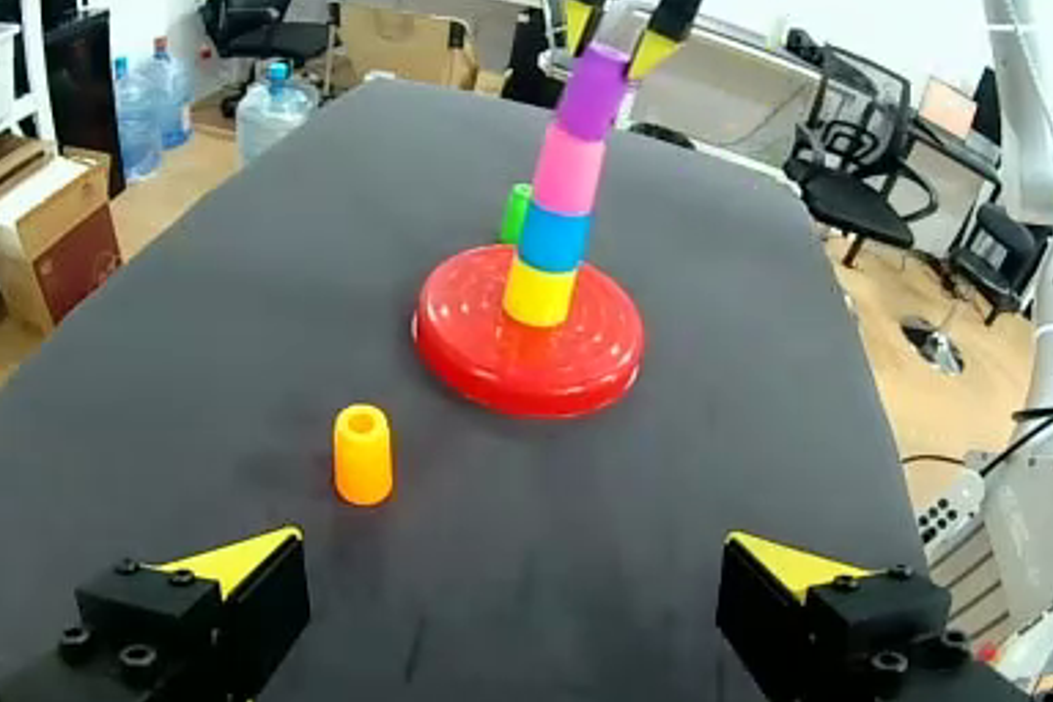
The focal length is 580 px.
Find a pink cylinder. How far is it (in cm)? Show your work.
Pixel: (569, 168)
Edges: (559, 211), (576, 139)
Span in the image = sqrt((576 - 559)^2 + (211 - 139)^2) = 74 px
Actual span ≈ 4.8 cm
Distance from the camera = focal length * actual span / span in the image = 580 * 4.8 / 74 = 37.6 cm
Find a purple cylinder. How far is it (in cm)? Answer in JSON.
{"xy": [593, 94], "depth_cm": 31.9}
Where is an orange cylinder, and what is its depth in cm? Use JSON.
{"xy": [363, 429], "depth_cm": 28.9}
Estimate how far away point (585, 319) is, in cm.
43.5
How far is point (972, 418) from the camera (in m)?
1.850
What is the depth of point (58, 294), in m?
1.187
